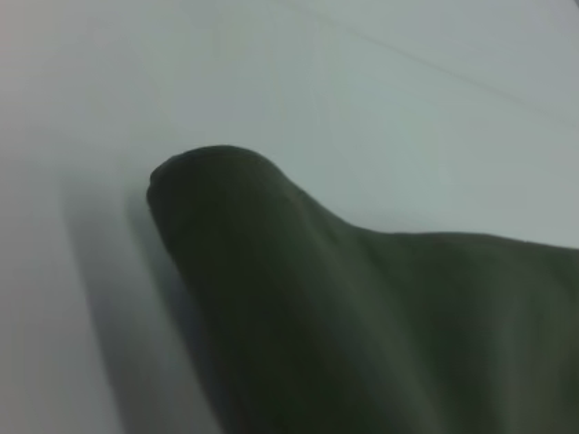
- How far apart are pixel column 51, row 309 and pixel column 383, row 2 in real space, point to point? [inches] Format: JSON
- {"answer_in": 14.1}
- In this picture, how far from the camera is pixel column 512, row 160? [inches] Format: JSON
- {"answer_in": 20.7}
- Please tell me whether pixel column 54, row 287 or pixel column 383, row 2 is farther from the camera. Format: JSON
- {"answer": "pixel column 383, row 2"}
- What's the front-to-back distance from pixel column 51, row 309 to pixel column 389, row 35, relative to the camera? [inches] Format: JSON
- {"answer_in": 10.7}
